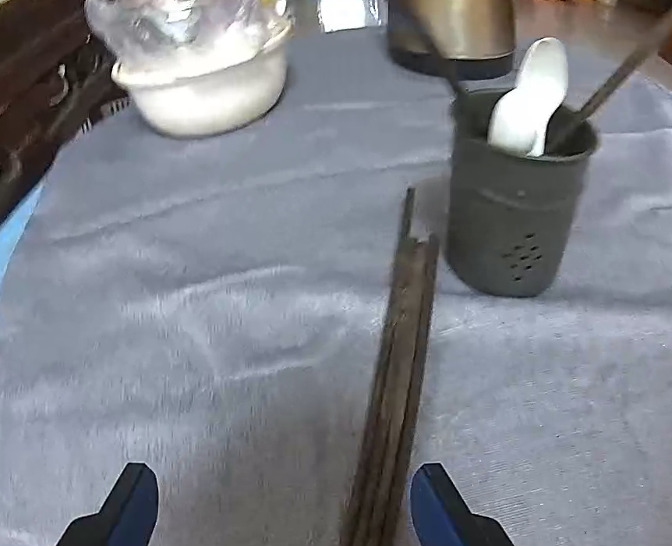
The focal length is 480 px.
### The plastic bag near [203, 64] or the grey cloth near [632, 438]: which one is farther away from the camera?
The plastic bag.

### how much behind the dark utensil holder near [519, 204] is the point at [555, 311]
Roughly 1.4 in.

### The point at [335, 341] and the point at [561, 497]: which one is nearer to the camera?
The point at [561, 497].

